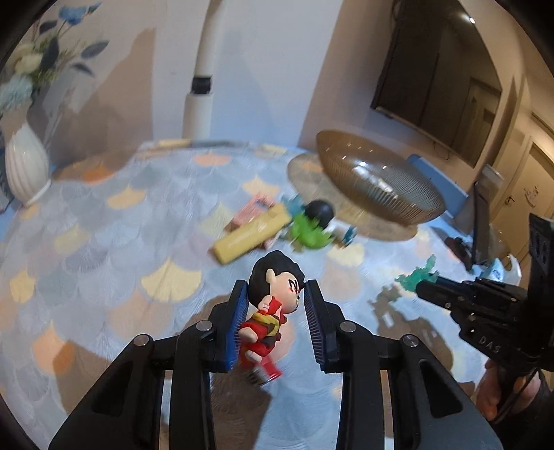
I'd like the distance from the camera to point column 232, row 53. 28.3 centimeters
distance from camera to point column 313, row 65? 34.6 centimeters
Let me know the depth of point column 235, row 249. 19.5 centimeters
